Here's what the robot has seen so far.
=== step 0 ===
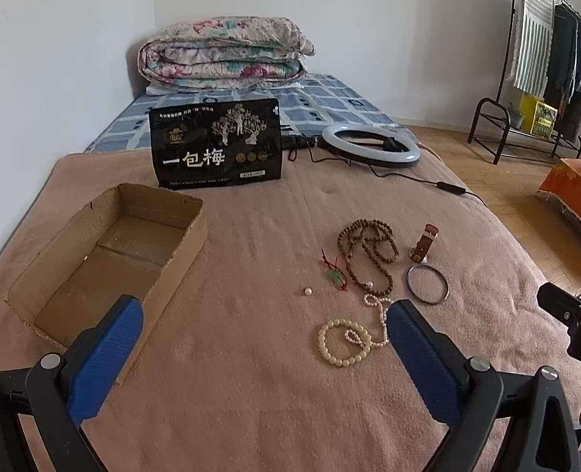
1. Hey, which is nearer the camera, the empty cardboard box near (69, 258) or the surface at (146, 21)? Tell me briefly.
That would be the empty cardboard box near (69, 258).
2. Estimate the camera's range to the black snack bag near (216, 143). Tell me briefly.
19.4 inches or so.
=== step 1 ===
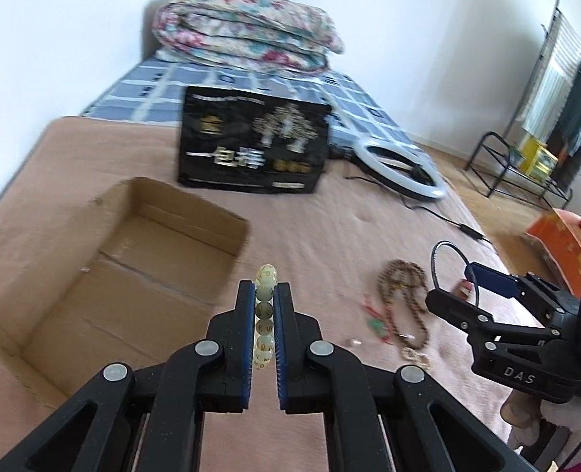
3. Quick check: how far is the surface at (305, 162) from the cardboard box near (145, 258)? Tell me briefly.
About 11.1 inches apart.
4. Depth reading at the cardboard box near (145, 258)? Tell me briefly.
It's 12.1 inches away.
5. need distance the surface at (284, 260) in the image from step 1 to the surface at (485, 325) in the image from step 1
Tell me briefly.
Close to 10.6 inches.
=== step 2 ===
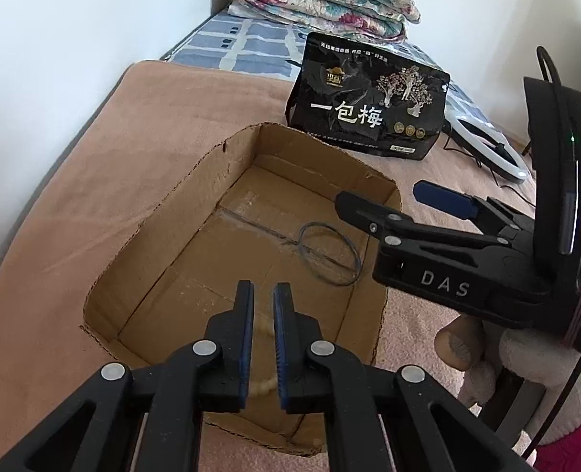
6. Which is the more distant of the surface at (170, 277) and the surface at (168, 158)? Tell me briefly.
The surface at (168, 158) sits farther back.
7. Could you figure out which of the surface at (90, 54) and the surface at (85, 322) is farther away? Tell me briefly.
The surface at (90, 54) is the farther one.
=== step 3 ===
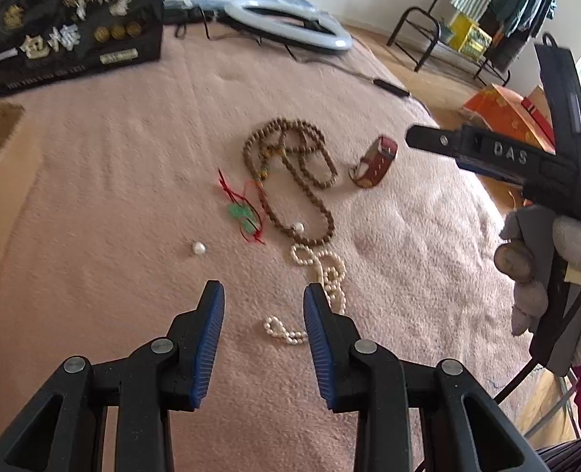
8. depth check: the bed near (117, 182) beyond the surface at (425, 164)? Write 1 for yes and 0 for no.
0
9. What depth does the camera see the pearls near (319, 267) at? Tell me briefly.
I'd say 9.1 inches.
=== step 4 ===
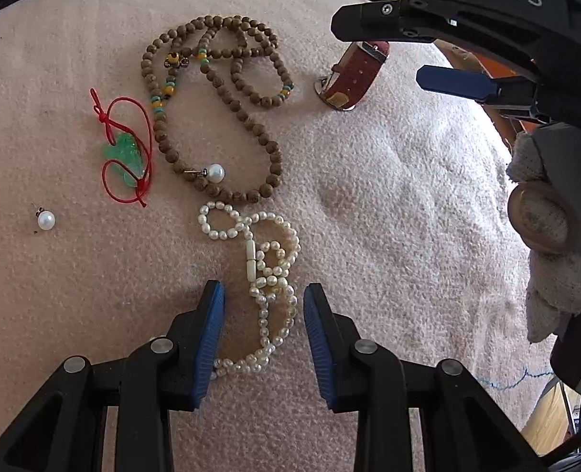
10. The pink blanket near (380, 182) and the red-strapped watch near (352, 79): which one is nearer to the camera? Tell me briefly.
The red-strapped watch, I think.
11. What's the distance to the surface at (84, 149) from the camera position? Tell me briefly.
It's 4.4 inches away.
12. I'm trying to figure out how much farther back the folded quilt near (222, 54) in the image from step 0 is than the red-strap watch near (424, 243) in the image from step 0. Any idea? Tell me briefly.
About 24.8 inches.
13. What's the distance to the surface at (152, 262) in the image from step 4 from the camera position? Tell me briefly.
4.4 inches, roughly.
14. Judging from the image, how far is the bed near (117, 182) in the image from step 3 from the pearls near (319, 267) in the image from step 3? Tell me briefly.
approx 7.0 inches
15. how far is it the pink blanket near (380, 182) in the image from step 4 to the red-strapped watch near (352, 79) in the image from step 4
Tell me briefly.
Around 2.5 inches.
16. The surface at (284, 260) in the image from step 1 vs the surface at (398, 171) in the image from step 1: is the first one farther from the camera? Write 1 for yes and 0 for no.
0
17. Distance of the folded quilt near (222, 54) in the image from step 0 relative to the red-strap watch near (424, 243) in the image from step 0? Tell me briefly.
Approximately 42.6 inches.
